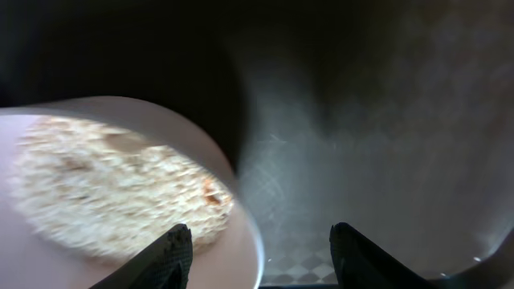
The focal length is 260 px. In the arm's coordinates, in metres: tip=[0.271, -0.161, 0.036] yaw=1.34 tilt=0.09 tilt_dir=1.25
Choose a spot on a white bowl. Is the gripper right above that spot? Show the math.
White bowl: at (38, 266)
Spot straight below the gripper: (249, 171)
Offset right in the image ≈ -0.101 m
Offset up in the image ≈ -0.033 m
Image right, in the arm's axes = (cos(yaw), sin(yaw)) = (cos(1.34), sin(1.34)) = (0.229, 0.973)
Image up, in the arm's axes = (-sin(yaw), cos(yaw)) = (-0.973, 0.229)
Move = offset right × image right + offset up × image up = -0.101 × (0.229, 0.973) + (-0.033) × (-0.973, 0.229) = (0.009, -0.106) m
Goal = tip + move = (0.271, -0.161) + (0.009, -0.106) = (0.280, -0.267) m
Length of the move = √(0.009² + (-0.106)²) = 0.106 m
Lined up (within 0.02 m)? 0.106 ≥ 0.02, so no
